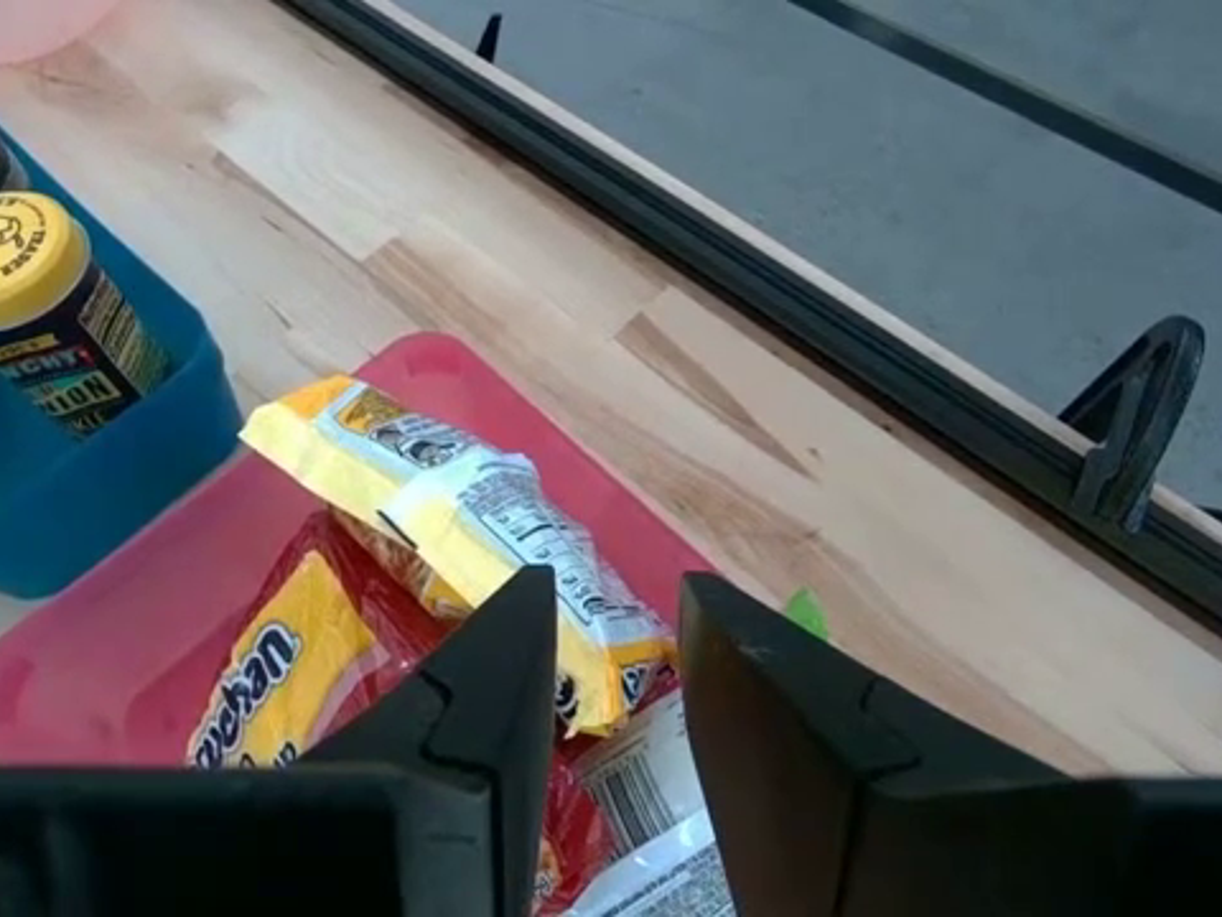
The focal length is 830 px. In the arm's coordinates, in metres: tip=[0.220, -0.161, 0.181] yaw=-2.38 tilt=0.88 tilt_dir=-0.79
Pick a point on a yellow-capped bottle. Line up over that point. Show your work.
Yellow-capped bottle: pixel (8, 281)
Going straight down, the gripper lands at: (602, 738)
Error right in the image ≈ -0.174 m
Error up in the image ≈ 0.132 m
Image right, in the arm's axes = (cos(yaw), sin(yaw)) = (cos(-2.38), sin(-2.38)) = (-0.724, -0.690)
Image up, in the arm's axes = (-sin(yaw), cos(yaw)) = (0.690, -0.724)
Move = error right × image right + error up × image up = -0.174 × (-0.724, -0.690) + 0.132 × (0.690, -0.724) = (0.217, 0.024) m
Target = tip + move = (0.220, -0.161) + (0.217, 0.024) = (0.437, -0.137) m
Length of the move = √(0.217² + 0.024²) = 0.218 m
Lined up already (within 0.02 m)? 0.218 ≥ 0.02, so no
